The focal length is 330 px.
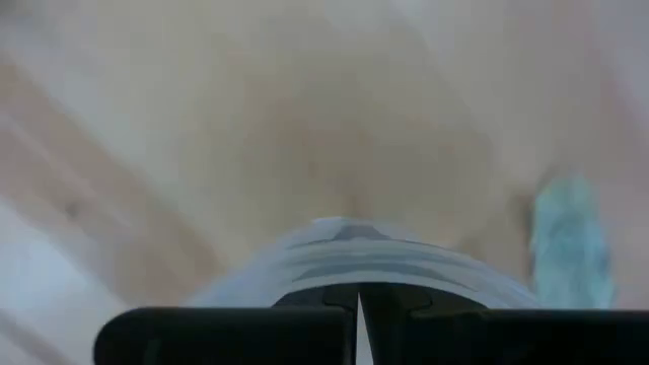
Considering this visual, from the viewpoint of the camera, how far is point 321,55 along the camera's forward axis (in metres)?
0.096

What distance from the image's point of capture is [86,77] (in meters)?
0.096

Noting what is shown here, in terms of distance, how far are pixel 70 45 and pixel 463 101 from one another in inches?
4.61

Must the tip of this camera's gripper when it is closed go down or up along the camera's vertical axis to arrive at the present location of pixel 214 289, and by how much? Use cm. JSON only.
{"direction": "down", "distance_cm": 1.9}

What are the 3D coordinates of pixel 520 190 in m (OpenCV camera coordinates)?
(0.065, 0.002, 0.109)

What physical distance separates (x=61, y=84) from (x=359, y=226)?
0.101 metres

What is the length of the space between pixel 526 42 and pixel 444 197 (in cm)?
5.2

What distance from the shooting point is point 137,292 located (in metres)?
0.117

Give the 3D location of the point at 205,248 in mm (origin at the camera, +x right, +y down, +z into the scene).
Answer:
(-41, 22, 113)

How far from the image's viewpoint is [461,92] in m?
0.099

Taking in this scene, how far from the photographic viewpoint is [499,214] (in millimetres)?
111

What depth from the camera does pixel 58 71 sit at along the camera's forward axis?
9.6cm

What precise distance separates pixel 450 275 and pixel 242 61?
0.097 metres

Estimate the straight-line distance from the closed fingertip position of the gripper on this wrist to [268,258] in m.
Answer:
0.031

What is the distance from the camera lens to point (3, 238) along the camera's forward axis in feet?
0.362

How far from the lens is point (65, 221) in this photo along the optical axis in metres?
0.109

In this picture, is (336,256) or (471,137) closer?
(336,256)

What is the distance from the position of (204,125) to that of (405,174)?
6.5 cm

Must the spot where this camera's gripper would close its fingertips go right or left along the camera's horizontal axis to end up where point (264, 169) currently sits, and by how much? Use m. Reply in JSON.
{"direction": "left", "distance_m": 0.030}

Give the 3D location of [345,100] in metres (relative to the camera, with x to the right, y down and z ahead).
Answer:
(0.006, -0.025, 0.099)

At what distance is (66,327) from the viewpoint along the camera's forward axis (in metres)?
0.121

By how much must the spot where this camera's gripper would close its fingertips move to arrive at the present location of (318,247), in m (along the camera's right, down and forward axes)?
(-0.013, 0.003, 0.002)

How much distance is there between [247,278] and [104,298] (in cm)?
5.3

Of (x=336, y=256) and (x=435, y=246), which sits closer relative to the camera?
(x=336, y=256)

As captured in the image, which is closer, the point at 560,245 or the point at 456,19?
the point at 456,19
